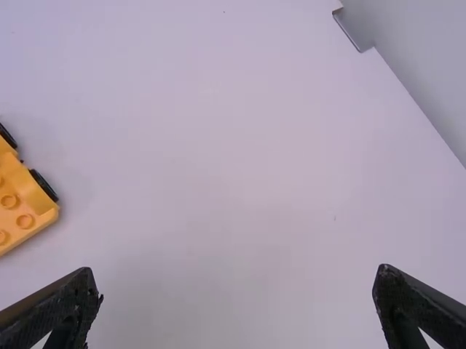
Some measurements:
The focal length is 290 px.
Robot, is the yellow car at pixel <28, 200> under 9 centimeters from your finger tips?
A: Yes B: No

B

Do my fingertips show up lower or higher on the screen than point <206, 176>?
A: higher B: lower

B

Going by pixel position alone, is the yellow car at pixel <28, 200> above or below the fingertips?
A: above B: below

A

